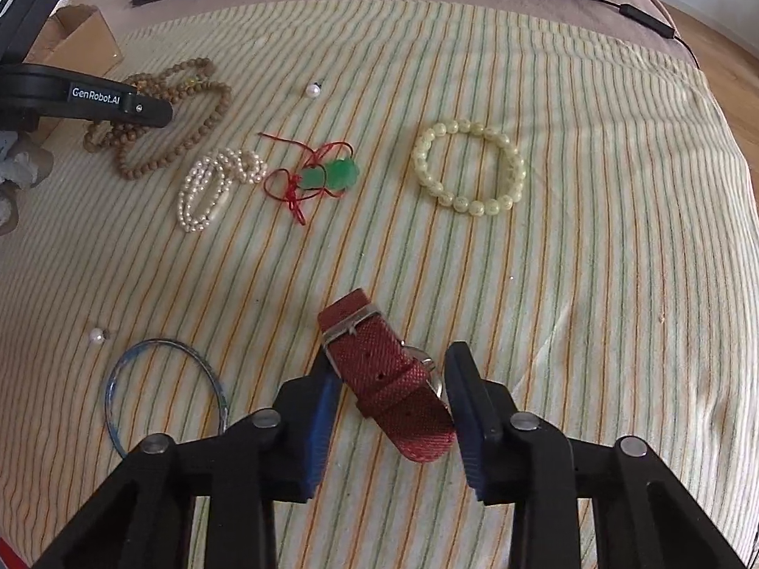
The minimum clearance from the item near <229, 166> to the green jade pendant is 0.8 inches.
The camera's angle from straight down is 19 deg.
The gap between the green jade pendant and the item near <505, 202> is 1.1 inches.
